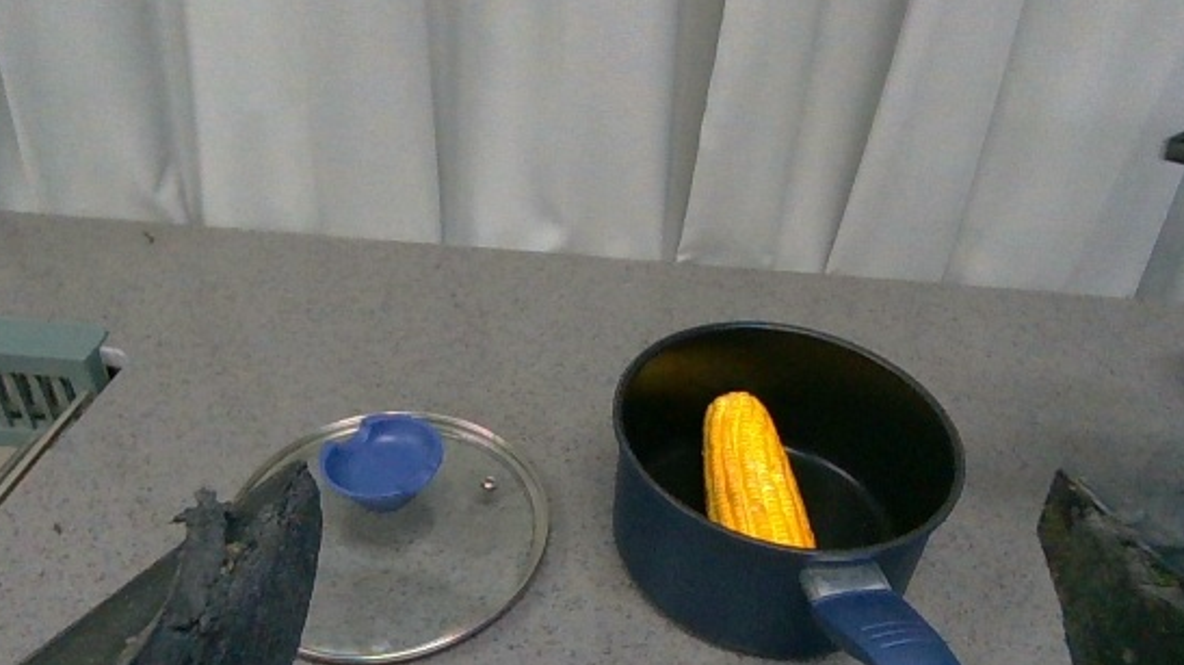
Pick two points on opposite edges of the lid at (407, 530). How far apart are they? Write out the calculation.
True size ≈ 12.4 cm
Edge pixels: (369, 416), (446, 646)
Size in the image = √((446 - 369)² + (646 - 416)²) = 243 px
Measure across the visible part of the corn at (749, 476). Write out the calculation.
True size ≈ 4.4 cm
Edge pixels: (705, 490), (788, 464)
Size in the image = √((788 - 705)² + (490 - 464)²) = 87 px
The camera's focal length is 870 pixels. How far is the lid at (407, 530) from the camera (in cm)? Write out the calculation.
Depth = focal length · true size / size in the image = 870 · 12.4 / 243 = 44.4 cm
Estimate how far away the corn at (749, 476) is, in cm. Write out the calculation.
Depth = focal length · true size / size in the image = 870 · 4.4 / 87 = 44.0 cm
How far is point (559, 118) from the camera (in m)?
0.660
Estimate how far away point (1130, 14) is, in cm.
59.7
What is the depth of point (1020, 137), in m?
0.656
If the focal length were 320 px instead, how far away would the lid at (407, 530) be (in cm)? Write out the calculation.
Depth = focal length · true size / size in the image = 320 · 12.4 / 243 = 16.3 cm
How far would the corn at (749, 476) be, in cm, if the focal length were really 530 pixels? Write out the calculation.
Depth = focal length · true size / size in the image = 530 · 4.4 / 87 = 26.8 cm
